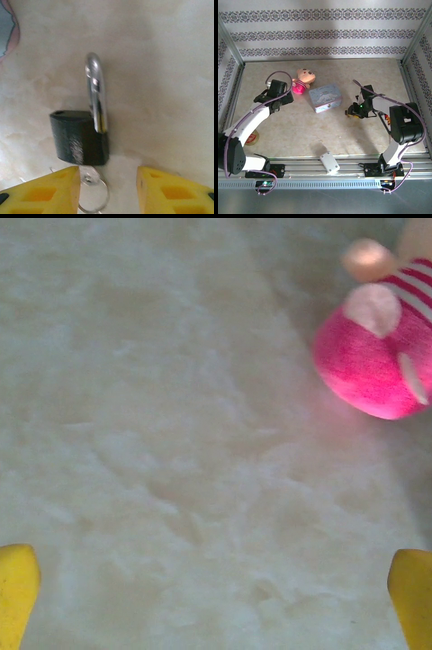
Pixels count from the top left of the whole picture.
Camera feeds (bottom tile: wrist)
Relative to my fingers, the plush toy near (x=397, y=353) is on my right.
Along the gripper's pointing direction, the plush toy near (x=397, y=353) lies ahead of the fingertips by 13.1 cm.
